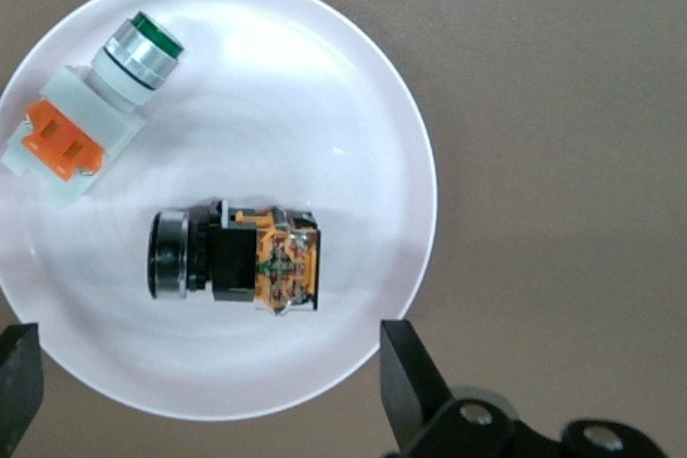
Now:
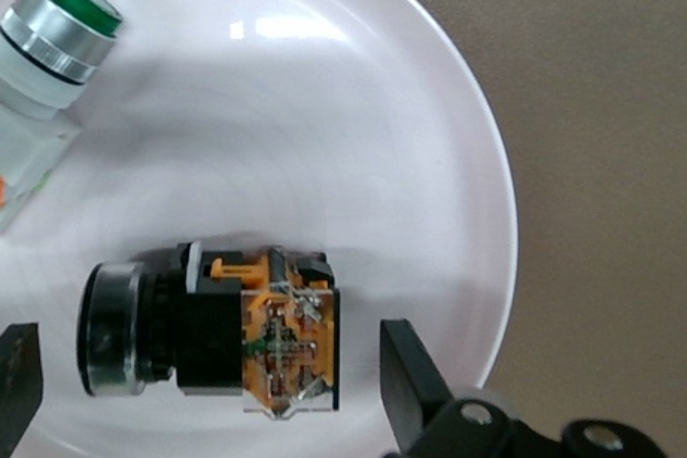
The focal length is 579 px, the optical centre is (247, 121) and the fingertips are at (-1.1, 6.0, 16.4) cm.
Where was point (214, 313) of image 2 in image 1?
[239, 241]
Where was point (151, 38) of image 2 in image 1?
[200, 60]
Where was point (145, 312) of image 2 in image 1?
[192, 242]
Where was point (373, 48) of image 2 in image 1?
[349, 74]
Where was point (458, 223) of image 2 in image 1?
[399, 193]
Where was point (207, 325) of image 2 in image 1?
[234, 250]
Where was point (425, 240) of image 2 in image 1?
[377, 204]
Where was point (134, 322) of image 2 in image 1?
[186, 249]
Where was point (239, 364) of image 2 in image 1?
[253, 277]
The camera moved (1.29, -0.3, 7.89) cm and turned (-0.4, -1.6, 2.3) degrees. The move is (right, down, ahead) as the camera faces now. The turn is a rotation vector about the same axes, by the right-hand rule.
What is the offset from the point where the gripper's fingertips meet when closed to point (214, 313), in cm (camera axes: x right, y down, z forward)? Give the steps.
Match in image 1: (239, 241)
Lens distortion: small
Without the rotation = (239, 241) rotated by (0.4, 1.6, -2.3) degrees = (260, 237)
Shift in y = 237 - 313 = -76 px
Pixels from centre = 237 - 121 = 116 px
Depth = (focal length · move down - pixels from centre · move ahead) / shift = (579 · (-0.3) - 116 · 7.89) / (-76) = (-173.7 - 915.24) / (-76) = -1088.94 / (-76) = 14.3 cm
Right of the camera = (x - centre x) · depth / focal length = (214 - 247) · 14.3 / 579 = -0.8 cm
Down from the camera = (y - centre y) · depth / focal length = (313 - 121) · 14.3 / 579 = 4.7 cm
From the fingertips = (right, down, depth) - fingertips = (-0.8, 4.7, 14.3) - (-1.1, 6.0, 16.4) = (0.3, -1.3, -2.1) cm
Between the fingers? maybe
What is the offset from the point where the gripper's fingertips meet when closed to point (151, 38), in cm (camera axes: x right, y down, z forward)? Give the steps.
Match in image 1: (200, 60)
Lens distortion: small
Without the rotation = (200, 60) rotated by (0.4, 1.6, -2.3) degrees = (214, 58)
Shift in x = 214 - 151 = 63 px
Pixels from centre = 214 - 247 = -33 px
Depth = (focal length · move right - pixels from centre · move ahead) / shift = (579 · 1.29 - (-33) · 7.89) / 63 = (746.91 - (-260.37)) / 63 = 1007.28 / 63 = 16.0 cm
Right of the camera = (x - centre x) · depth / focal length = (151 - 247) · 16.0 / 579 = -2.7 cm
Down from the camera = (y - centre y) · depth / focal length = (38 - 121) · 16.0 / 579 = -2.3 cm
From the fingertips = (right, down, depth) - fingertips = (-2.7, -2.3, 16.0) - (-1.1, 6.0, 16.4) = (-1.6, -8.3, -0.4) cm
Between the fingers? no
